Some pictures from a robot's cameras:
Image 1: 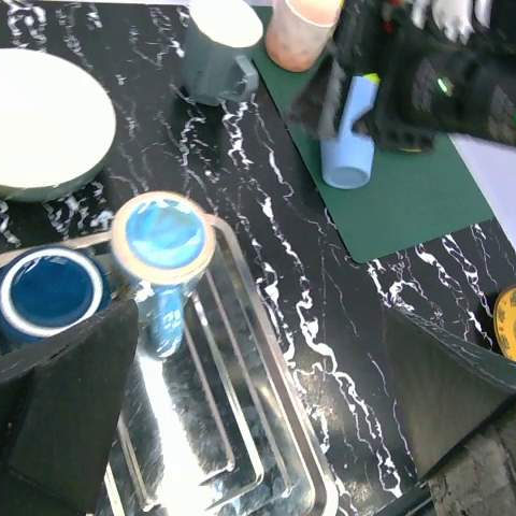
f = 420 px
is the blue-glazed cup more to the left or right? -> left
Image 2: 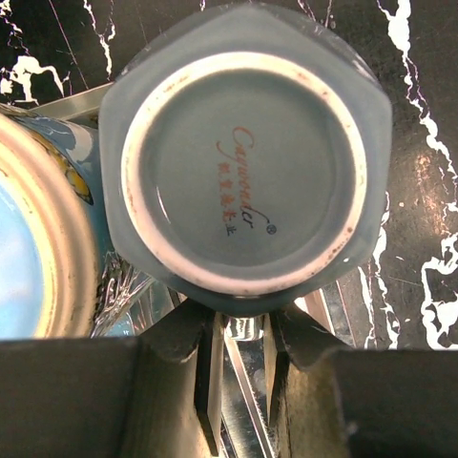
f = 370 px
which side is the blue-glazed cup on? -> left
